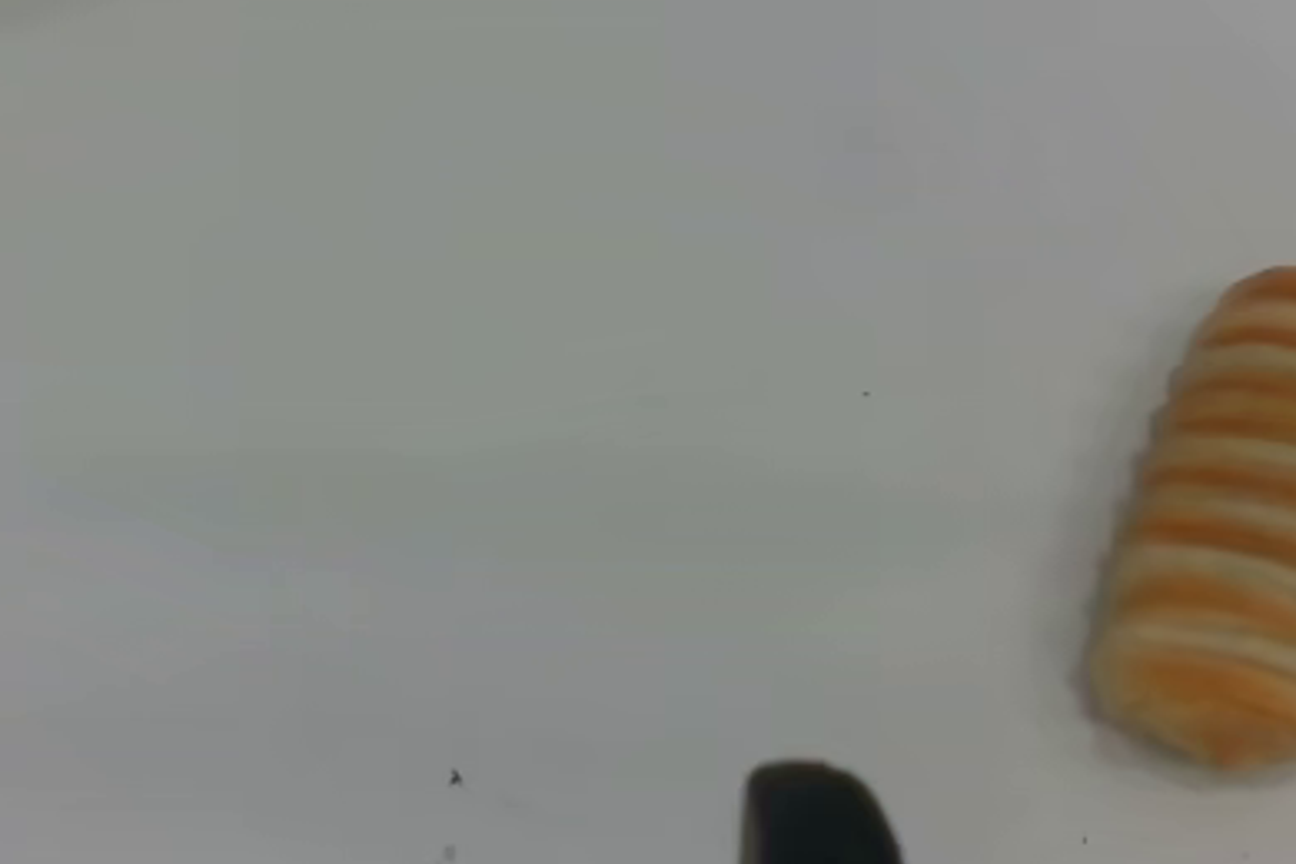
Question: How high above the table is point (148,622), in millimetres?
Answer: 0 mm

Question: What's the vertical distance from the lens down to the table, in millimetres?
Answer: 476 mm

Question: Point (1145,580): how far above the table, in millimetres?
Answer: 31 mm

